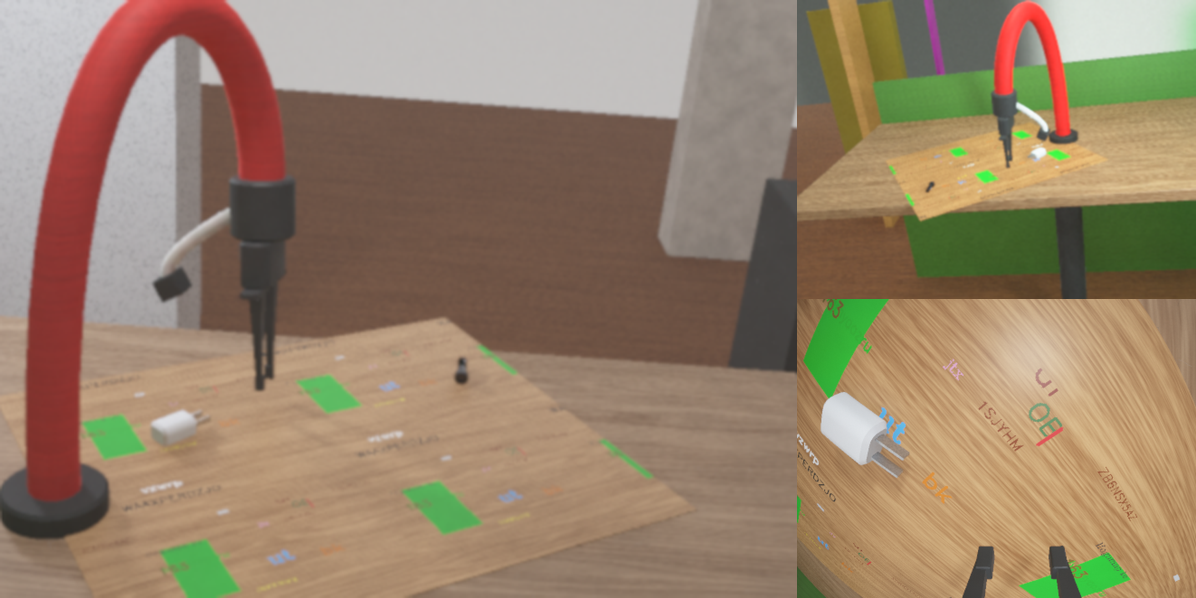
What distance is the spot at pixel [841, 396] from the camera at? It's roughly 10.7 cm from the lens.
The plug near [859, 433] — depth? Estimated at 10.1 cm.
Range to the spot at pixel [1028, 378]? It's roughly 9.2 cm from the lens.
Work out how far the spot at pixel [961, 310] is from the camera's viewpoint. 8.6 cm or so.
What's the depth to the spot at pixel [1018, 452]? Roughly 10.7 cm.
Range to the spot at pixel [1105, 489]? It's roughly 10.4 cm from the lens.
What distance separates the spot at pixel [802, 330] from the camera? It's 10.6 cm away.
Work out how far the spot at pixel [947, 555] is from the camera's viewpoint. 15.5 cm or so.
